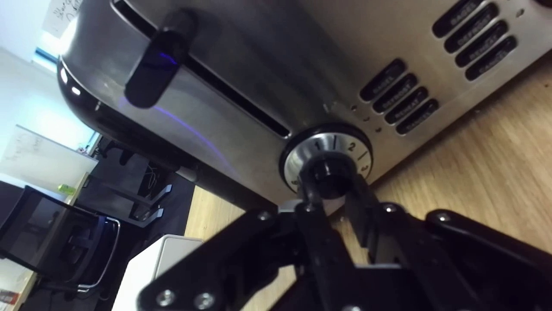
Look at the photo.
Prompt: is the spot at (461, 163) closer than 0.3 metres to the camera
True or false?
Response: True.

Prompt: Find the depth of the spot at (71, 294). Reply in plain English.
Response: Depth: 1.92 metres.

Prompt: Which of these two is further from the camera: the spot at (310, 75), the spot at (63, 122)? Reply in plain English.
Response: My answer is the spot at (63, 122).

